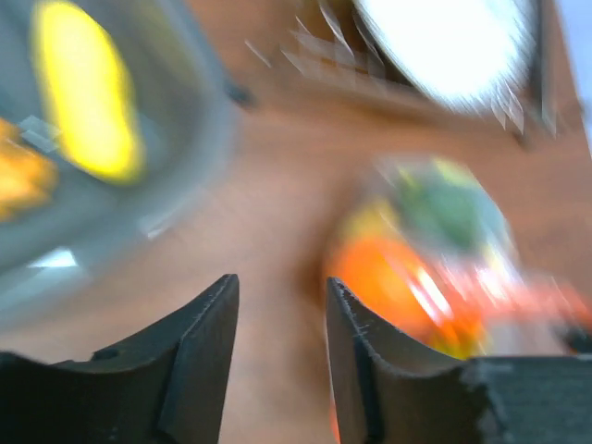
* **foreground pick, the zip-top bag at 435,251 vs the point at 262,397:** The zip-top bag at 435,251.
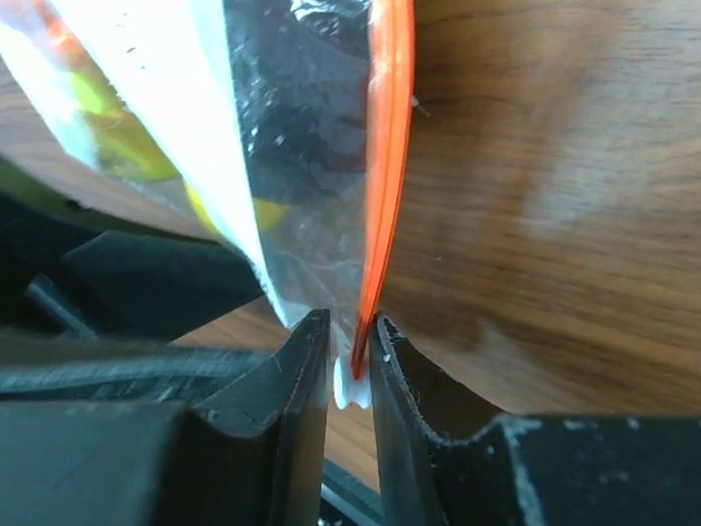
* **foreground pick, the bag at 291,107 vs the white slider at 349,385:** The bag.
